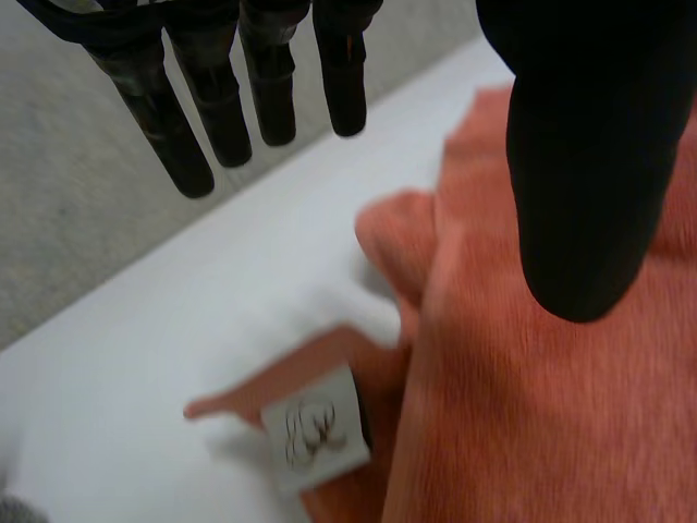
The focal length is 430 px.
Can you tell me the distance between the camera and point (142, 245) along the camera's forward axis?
57.8 centimetres

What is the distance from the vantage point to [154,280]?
1.657 ft

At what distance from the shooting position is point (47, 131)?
492 mm

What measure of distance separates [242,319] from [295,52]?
1.472 ft

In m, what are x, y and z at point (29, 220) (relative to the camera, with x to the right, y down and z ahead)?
(-0.380, -0.053, 0.503)

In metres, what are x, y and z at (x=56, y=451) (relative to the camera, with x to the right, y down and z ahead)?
(-0.230, 0.146, 0.332)

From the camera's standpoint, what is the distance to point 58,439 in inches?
13.45

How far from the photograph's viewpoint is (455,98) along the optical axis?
55.8 centimetres

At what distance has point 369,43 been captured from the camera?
69.7 centimetres

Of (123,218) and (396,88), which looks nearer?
(123,218)

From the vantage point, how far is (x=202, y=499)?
261mm

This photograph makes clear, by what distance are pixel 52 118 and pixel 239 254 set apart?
0.277m

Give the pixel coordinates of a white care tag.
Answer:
(316, 430)

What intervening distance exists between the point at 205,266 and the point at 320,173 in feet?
0.611

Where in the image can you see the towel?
(546, 403)

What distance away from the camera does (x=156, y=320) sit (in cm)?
43.0

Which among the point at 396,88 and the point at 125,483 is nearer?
the point at 125,483

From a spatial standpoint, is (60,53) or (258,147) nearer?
(60,53)

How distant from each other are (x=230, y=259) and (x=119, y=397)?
0.171 metres
